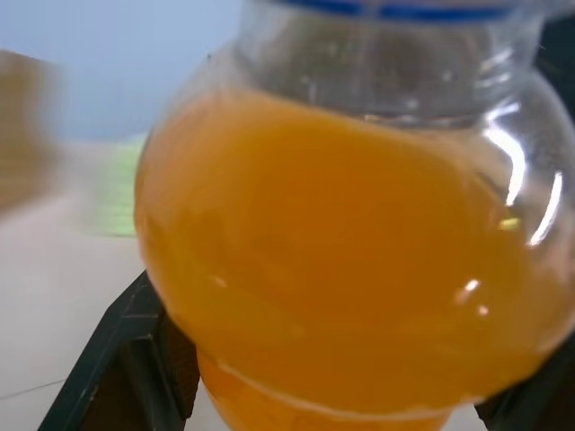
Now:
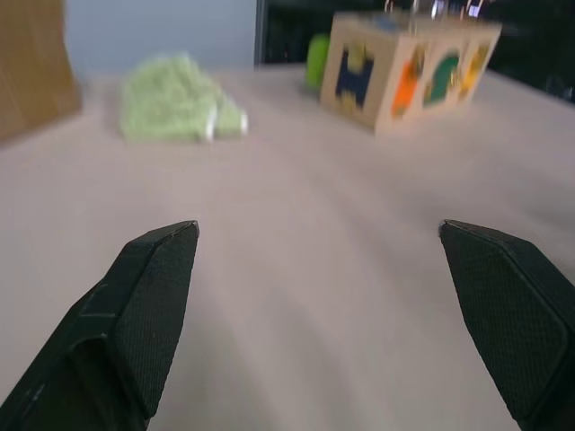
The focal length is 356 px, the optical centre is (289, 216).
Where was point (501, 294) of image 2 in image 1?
on the gripper
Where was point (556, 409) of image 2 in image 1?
on the gripper
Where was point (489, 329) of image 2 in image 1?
on the gripper
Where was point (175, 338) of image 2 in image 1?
on the gripper
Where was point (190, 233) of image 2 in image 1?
on the gripper
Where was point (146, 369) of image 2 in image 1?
on the gripper
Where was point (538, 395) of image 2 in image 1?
on the gripper
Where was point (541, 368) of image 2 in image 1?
on the gripper
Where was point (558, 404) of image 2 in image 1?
on the gripper
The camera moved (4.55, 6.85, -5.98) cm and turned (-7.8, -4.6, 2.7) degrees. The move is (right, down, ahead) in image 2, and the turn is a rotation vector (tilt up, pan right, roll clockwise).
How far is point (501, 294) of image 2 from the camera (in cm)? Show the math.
Same point in image 1: it moves with the camera, so can't triangulate
Depth by eye ≈ 7.3 cm
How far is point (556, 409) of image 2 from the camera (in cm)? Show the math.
Same point in image 1: it moves with the camera, so can't triangulate
Depth by eye ≈ 6.1 cm
